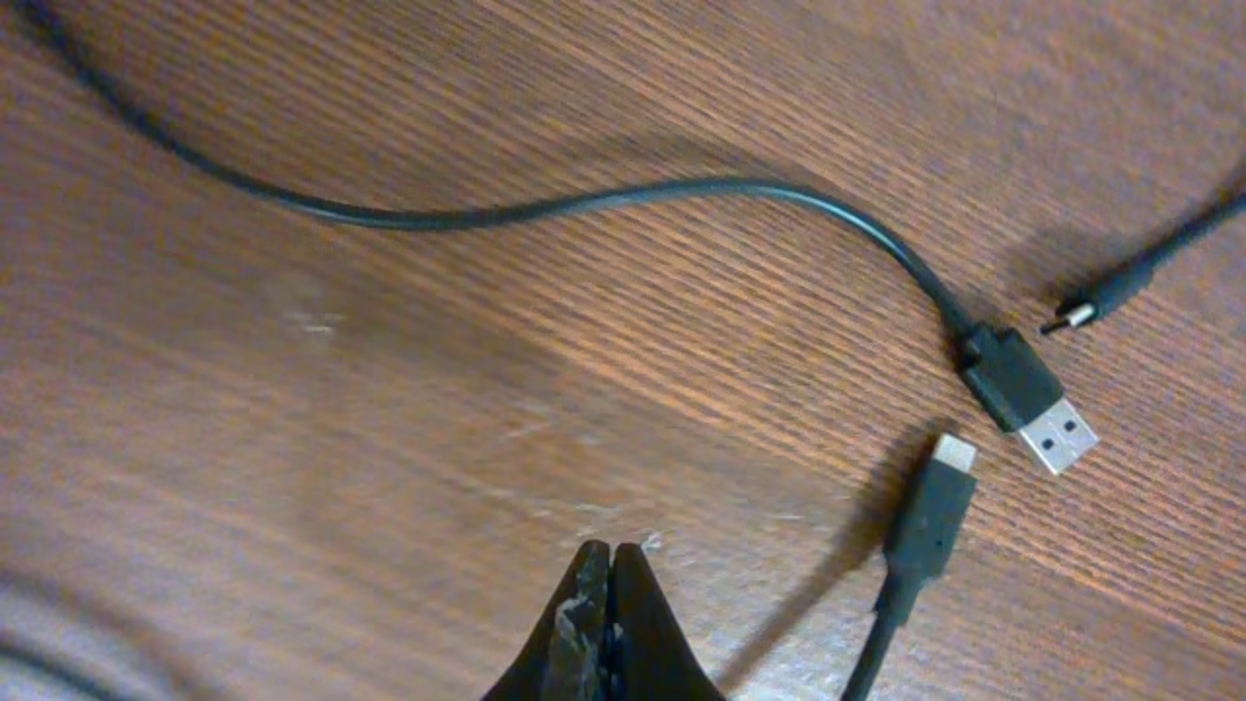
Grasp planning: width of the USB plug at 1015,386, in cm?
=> 1.5 cm
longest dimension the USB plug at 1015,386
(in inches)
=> 1.4 in
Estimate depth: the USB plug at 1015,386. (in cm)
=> 13.5 cm
